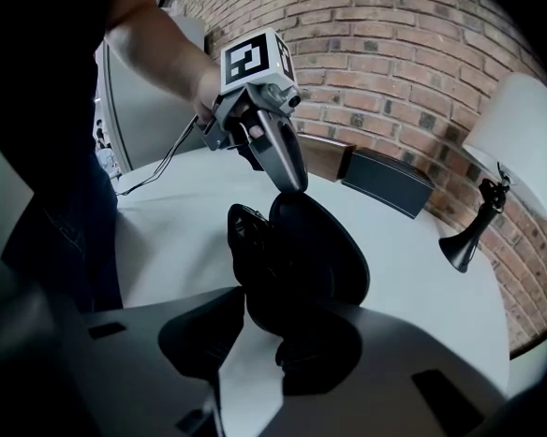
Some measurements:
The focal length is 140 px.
Give me the range from the camera to point (258, 347). (in mm) Leave out the unit.
Answer: 102
distance camera point (261, 334)
(in mm) Leave out the unit.
Answer: 113
What's the depth to point (257, 344)? (in mm) Leave out the unit.
Answer: 104
I'm wondering how far point (257, 344) is from point (219, 279). (in mm) Leave out the unit.
Answer: 82
